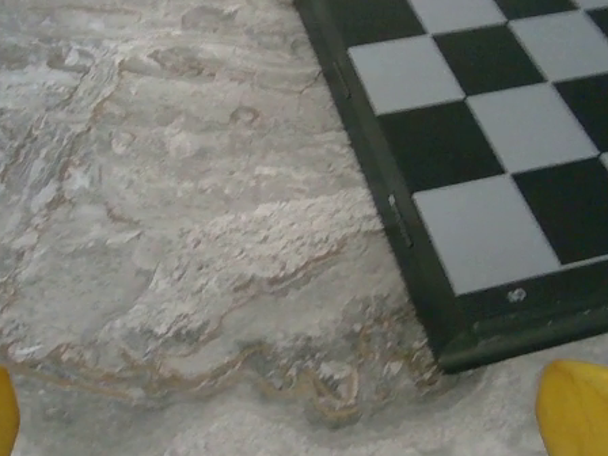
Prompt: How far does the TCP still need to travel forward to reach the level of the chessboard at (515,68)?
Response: 165mm.

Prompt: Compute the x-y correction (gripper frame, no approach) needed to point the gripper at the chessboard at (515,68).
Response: 107mm right; 21mm up.

